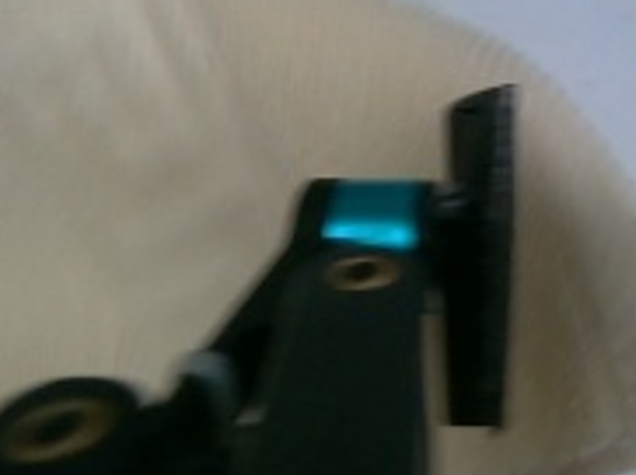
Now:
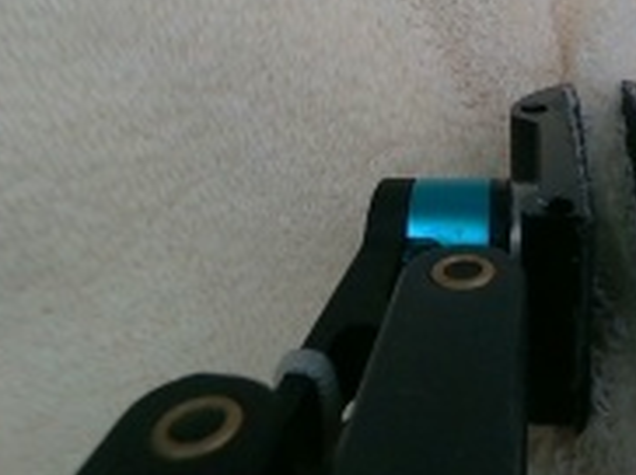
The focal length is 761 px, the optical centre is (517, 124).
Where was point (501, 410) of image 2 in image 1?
on the gripper
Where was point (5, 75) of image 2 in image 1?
out of view
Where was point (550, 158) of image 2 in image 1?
on the gripper
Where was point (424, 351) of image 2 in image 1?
on the gripper
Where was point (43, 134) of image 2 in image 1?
out of view
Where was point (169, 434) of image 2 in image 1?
on the gripper
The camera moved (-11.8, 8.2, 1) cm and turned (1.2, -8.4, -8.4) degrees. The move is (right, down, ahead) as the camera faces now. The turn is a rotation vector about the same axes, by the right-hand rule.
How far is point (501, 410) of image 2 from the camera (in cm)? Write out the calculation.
Match in image 1: it moves with the camera, so can't triangulate
Depth ≈ 5.5 cm
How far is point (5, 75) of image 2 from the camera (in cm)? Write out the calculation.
Match in image 1: out of view, so can't triangulate
Depth ≈ 13.0 cm
